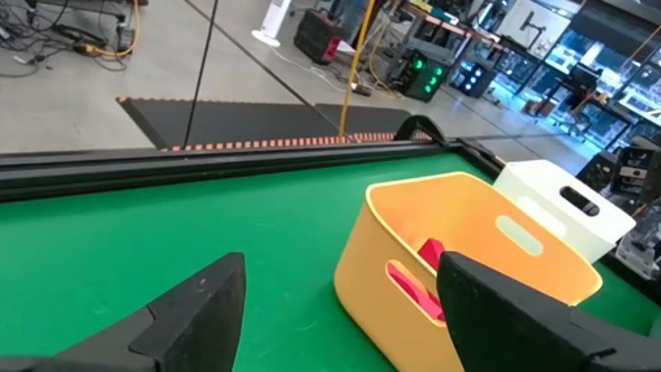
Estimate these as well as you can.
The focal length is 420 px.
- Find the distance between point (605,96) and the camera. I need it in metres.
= 4.761
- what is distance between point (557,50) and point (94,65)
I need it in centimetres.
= 472.2
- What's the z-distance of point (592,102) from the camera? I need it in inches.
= 189.9
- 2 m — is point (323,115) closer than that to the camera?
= no
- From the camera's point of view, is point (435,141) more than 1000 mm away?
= no
